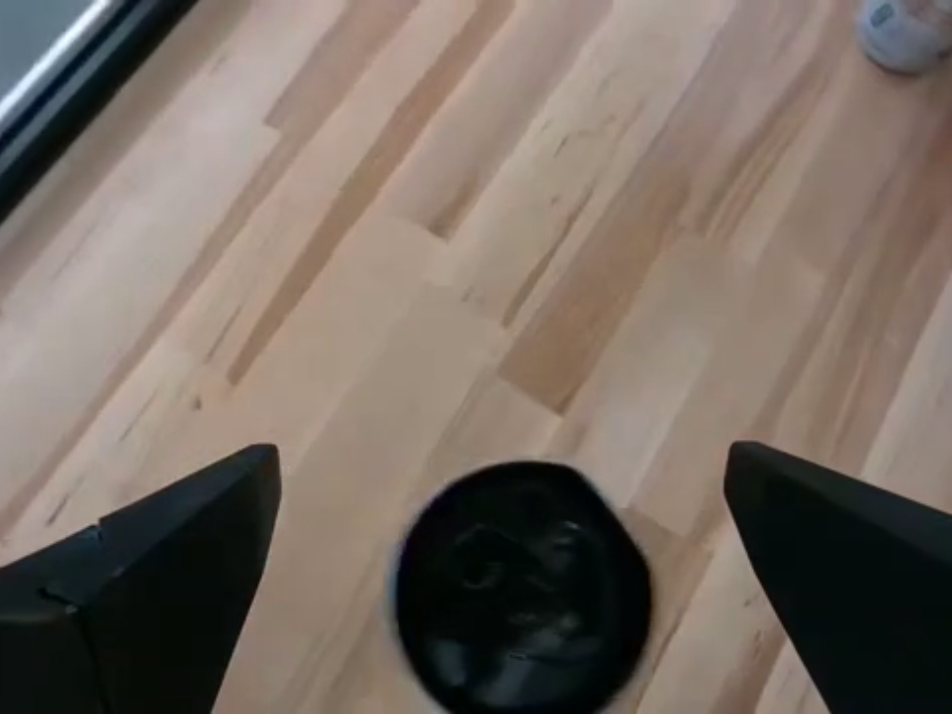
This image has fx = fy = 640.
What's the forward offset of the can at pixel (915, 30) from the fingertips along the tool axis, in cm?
About 27.0 centimeters
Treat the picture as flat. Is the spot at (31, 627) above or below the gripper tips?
Below
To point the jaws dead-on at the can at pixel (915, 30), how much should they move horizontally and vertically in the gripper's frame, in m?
0.228 meters to the right; 0.104 meters up
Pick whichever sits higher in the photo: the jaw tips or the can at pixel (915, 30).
The can at pixel (915, 30)
